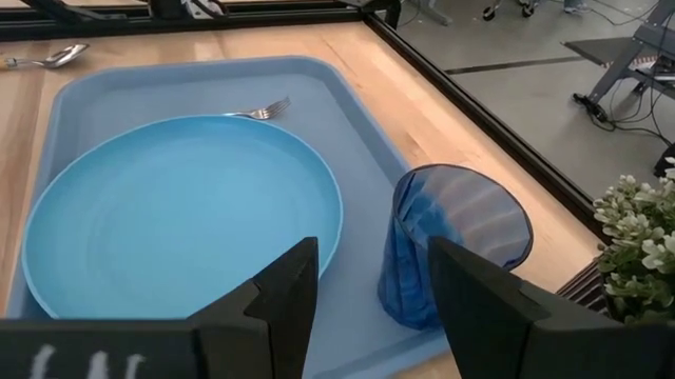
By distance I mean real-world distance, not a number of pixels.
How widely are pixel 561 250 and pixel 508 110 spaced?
2.113 m

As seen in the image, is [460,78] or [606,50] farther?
[606,50]

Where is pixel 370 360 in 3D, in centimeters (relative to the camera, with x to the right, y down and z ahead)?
(2.3, 12.5, 24.9)

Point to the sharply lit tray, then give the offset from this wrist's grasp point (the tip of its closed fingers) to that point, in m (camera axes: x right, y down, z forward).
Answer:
[158, 90], offset (-0.248, -0.151, 0.337)

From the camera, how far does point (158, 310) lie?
257 mm

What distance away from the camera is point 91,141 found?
1.199 ft

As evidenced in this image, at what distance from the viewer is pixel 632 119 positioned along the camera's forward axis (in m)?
2.307

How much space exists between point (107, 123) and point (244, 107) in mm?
157

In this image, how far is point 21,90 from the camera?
16.01 inches

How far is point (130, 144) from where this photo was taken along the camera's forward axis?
0.338 meters

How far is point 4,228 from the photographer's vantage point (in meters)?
0.284

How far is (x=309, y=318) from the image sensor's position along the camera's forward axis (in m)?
0.090

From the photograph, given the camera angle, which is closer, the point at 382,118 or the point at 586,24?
the point at 382,118

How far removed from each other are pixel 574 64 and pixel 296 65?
3187 mm

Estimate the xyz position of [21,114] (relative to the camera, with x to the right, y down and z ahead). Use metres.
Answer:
(-0.357, -0.086, 0.379)

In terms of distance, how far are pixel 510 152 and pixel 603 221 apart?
0.918ft

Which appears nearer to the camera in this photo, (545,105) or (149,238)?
(149,238)

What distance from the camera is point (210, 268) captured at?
284 mm
